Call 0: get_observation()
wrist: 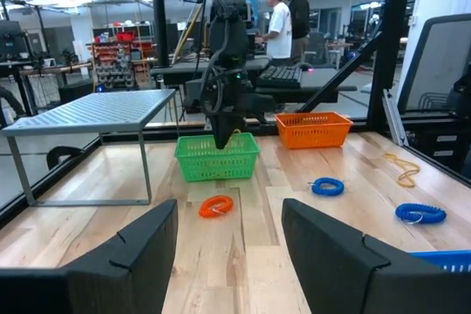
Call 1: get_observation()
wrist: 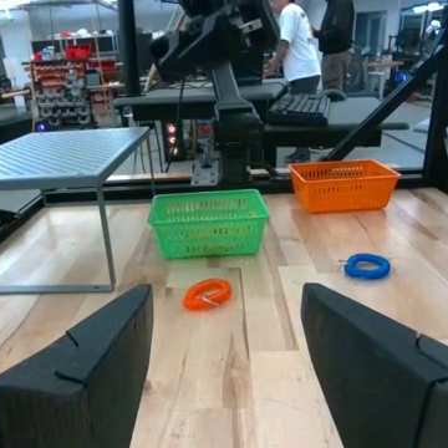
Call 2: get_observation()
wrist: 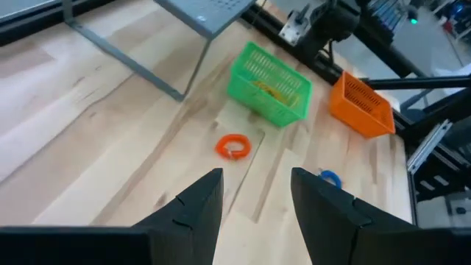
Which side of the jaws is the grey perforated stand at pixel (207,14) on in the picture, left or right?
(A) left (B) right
A
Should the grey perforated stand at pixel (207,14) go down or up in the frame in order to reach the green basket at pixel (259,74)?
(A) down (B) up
A
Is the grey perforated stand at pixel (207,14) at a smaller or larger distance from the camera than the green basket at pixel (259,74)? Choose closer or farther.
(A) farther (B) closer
B
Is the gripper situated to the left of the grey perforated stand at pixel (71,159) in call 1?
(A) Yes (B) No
B
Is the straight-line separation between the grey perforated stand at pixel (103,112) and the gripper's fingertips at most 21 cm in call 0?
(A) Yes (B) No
B
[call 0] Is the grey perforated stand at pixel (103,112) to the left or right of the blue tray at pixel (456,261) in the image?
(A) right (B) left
B
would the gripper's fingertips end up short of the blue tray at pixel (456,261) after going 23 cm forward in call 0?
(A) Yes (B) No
B
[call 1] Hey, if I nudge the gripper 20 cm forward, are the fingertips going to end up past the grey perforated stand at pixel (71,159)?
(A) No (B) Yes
A
